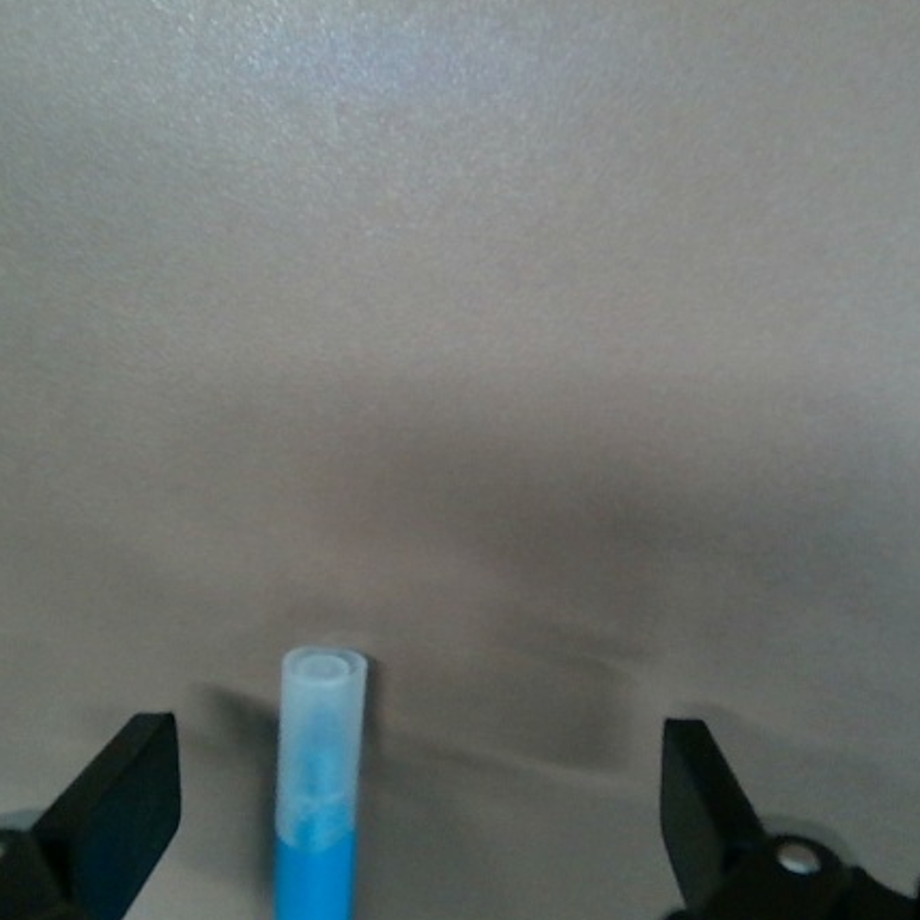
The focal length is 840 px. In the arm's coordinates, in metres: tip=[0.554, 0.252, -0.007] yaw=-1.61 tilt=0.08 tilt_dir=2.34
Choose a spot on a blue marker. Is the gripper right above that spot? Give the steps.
Blue marker: pixel (314, 800)
Spot straight below the gripper: (429, 740)
Offset right in the picture ≈ -0.021 m
Offset up in the picture ≈ -0.007 m
Picture right, in the arm's axes = (cos(yaw), sin(yaw)) = (cos(-1.61), sin(-1.61)) = (-0.039, -0.999)
Picture up, in the arm's axes = (-sin(yaw), cos(yaw)) = (0.999, -0.039)
Move = offset right × picture right + offset up × picture up = -0.021 × (-0.039, -0.999) + (-0.007) × (0.999, -0.039) = (-0.006, 0.021) m
Goal = tip + move = (0.554, 0.252) + (-0.006, 0.021) = (0.548, 0.273) m
Length of the move = √((-0.006)² + 0.021²) = 0.022 m
Lined up (within 0.02 m)? 0.022 ≥ 0.02, so no
